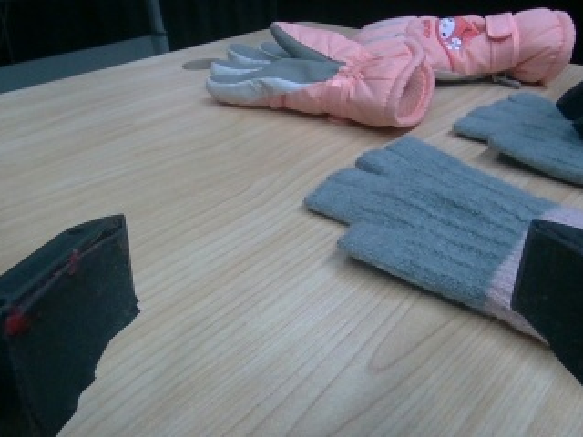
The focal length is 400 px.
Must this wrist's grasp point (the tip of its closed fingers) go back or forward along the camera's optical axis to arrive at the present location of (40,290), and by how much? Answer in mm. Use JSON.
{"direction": "back", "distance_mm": 49}

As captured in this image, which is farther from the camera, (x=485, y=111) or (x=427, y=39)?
(x=427, y=39)

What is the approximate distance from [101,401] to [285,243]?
104 millimetres

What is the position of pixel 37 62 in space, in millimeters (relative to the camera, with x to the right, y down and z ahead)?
(-885, -542, 1355)

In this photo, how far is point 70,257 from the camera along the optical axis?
0.073m

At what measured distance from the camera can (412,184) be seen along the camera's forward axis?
0.216 m

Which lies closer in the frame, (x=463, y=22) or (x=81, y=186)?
(x=81, y=186)

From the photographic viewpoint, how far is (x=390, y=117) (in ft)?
0.902

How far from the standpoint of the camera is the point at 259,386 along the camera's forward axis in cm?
13.8

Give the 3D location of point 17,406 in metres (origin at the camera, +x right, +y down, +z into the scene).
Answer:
(-0.043, 0.030, 0.061)

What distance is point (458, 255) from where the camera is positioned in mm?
170

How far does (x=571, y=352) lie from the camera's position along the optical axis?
76 millimetres

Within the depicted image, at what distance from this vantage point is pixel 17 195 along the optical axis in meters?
0.246

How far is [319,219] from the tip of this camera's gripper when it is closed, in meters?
0.101

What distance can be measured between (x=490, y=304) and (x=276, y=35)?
0.305m

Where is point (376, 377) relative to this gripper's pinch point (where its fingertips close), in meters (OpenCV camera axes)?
(0.022, 0.049, 0.026)

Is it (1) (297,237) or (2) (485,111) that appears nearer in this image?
(1) (297,237)

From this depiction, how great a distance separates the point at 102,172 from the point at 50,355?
22.6cm

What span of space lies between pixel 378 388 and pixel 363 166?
135 mm

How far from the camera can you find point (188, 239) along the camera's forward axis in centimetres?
20.5

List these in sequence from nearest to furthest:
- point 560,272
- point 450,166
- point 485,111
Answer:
1. point 560,272
2. point 450,166
3. point 485,111

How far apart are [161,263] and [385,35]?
318 mm

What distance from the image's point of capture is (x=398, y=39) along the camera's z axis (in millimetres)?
324

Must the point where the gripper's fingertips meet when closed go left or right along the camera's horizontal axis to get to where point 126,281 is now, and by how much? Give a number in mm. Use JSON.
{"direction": "left", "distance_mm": 46}

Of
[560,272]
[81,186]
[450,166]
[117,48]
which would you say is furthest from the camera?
[117,48]

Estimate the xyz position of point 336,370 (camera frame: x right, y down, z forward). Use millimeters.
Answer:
(16, 55, 142)

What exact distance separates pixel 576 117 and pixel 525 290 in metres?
0.246
